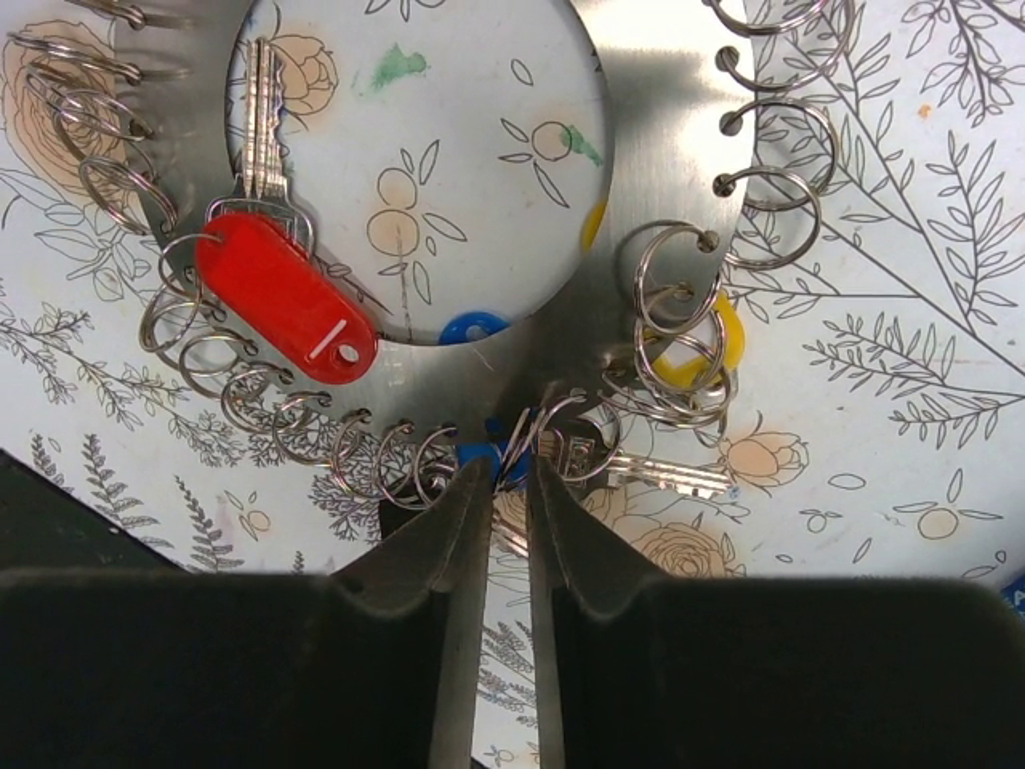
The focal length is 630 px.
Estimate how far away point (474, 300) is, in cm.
15.0
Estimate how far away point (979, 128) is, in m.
0.119
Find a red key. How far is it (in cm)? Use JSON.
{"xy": [261, 276], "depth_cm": 14.7}
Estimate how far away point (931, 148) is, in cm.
12.2
